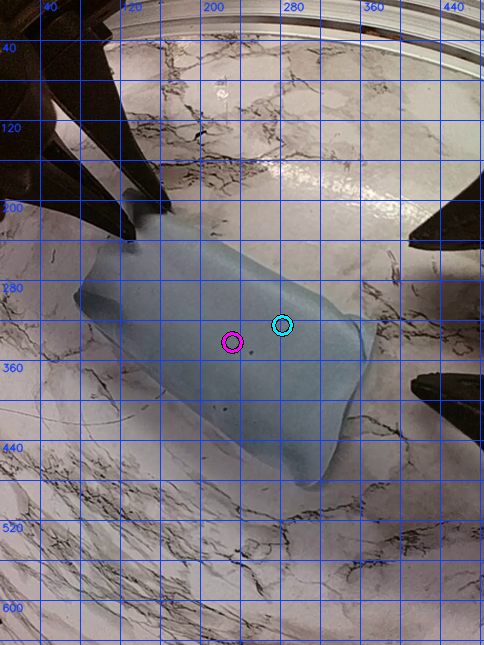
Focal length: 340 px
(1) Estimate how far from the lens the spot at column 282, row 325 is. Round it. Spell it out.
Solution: Twelve centimetres
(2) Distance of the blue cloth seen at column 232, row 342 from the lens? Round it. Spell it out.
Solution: Thirteen centimetres
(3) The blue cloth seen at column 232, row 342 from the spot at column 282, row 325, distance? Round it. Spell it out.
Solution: Two centimetres
